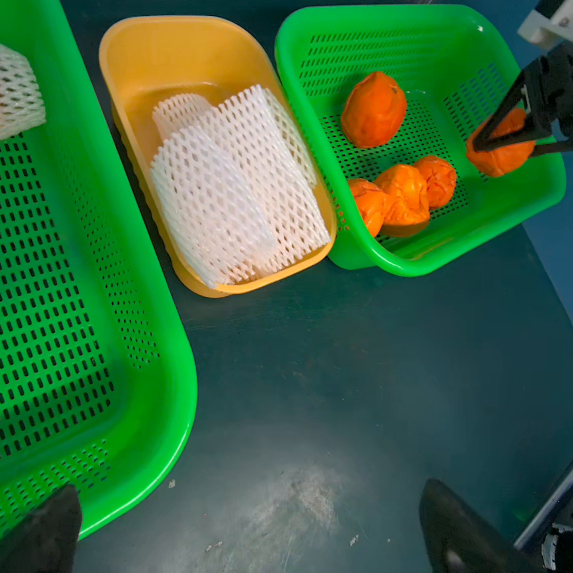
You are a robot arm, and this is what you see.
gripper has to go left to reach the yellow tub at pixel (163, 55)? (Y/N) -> Y
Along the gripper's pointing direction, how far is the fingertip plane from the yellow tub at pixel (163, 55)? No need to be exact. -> about 32 cm
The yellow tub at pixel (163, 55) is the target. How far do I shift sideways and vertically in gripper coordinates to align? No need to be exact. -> left 8 cm, then up 13 cm
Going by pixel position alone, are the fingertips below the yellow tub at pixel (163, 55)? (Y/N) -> Y
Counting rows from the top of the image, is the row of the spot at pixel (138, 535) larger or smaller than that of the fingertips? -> larger
